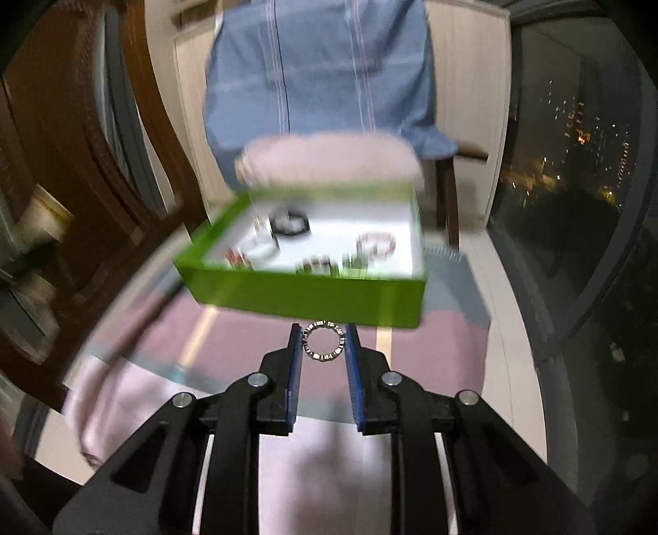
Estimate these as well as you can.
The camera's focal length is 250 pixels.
Prompt: Is the surface at (191, 171) at a shallower depth than the surface at (208, 96)? (Y/N)
Response: Y

Prompt: How far away does the surface at (263, 406) sit from the point where this was shot? Round it.
Response: 3in

Prompt: Would you say the surface at (247, 173) lies more than 40in from where the camera is? (Y/N)
Response: N

Prompt: Report the depth value at the surface at (386, 229). Round it.
Response: 15in

Prompt: How far would I have to move to get from the surface at (386, 229) to the surface at (300, 408) in a straight line? Round it.
Response: 11in

Prompt: From the viewpoint of this shot, is the surface at (300, 408) under 5in away? (Y/N)
Response: N

Prompt: From the camera, how far is the surface at (207, 261)? Round it.
Response: 13in

